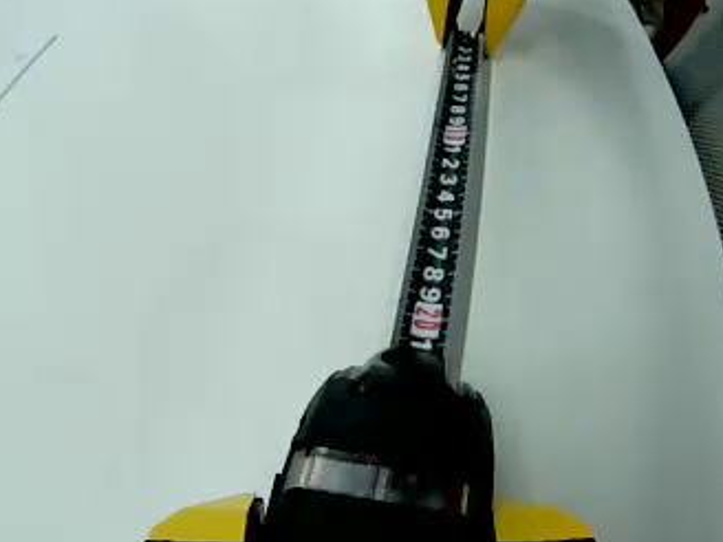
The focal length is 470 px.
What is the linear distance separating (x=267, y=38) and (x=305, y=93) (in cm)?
8.3

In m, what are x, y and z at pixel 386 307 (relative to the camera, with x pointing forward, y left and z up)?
(0.189, -0.010, -0.015)

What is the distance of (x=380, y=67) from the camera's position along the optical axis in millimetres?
270

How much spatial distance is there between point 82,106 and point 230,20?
0.449 ft

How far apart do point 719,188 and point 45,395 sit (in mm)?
388

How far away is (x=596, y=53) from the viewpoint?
0.261 metres

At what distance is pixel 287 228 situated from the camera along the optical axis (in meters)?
0.215

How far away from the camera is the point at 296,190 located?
227 millimetres

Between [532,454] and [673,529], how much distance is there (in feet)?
0.219

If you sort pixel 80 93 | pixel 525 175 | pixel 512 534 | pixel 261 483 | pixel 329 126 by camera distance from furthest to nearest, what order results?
1. pixel 80 93
2. pixel 329 126
3. pixel 525 175
4. pixel 261 483
5. pixel 512 534

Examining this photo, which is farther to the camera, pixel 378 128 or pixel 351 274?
pixel 378 128

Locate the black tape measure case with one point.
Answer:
(375, 512)

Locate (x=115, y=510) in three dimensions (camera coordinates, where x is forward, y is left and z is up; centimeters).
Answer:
(15.7, 10.3, -9.8)

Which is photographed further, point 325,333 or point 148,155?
point 148,155

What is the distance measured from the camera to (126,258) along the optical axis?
22.0cm

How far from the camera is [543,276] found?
0.186 metres

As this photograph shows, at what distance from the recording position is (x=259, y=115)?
0.260 meters

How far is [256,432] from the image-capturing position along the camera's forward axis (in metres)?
0.169
